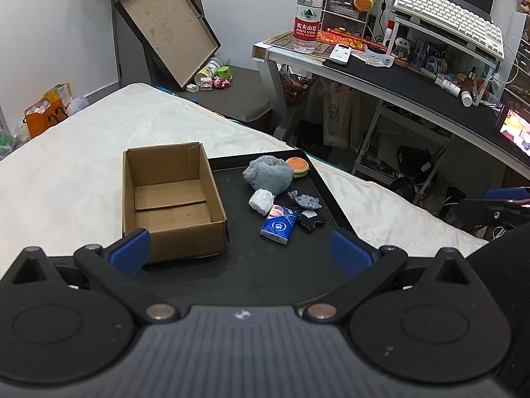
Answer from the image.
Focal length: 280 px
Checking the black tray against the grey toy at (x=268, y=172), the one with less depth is the black tray.
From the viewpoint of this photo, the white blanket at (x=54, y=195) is 21 inches away.
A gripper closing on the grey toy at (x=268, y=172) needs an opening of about 3 inches.
